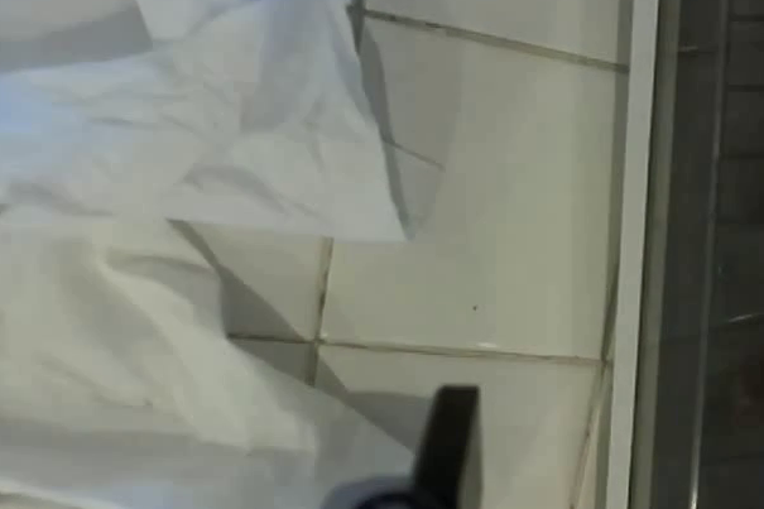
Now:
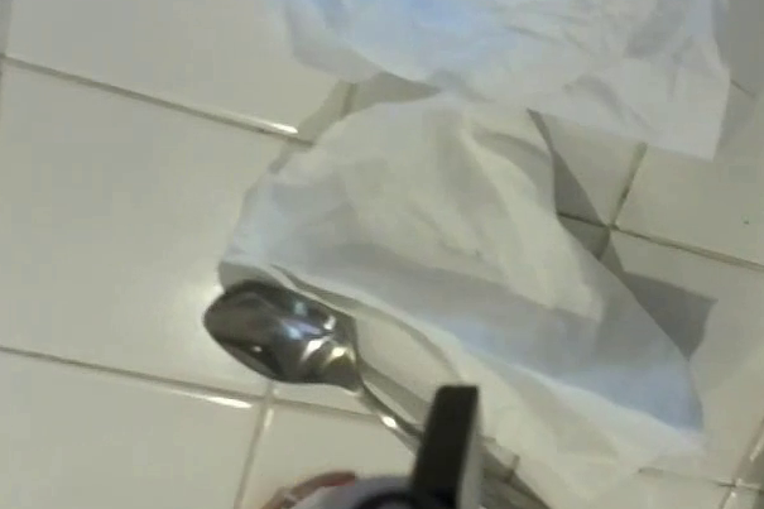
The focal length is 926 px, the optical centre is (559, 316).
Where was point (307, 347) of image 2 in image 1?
out of view
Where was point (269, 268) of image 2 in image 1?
out of view
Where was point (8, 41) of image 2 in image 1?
out of view
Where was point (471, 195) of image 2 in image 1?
[121, 333]
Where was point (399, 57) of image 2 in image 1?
out of view
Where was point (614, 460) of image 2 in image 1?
out of view
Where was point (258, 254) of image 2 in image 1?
out of view
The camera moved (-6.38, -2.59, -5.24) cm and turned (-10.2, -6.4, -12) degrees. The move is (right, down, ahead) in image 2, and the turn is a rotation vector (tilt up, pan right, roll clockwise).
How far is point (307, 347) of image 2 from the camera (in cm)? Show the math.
In image 1: out of view, so can't triangulate
Depth by eye ≈ 35.3 cm
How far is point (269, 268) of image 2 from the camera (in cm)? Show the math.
In image 1: out of view, so can't triangulate
Depth by eye ≈ 33.9 cm
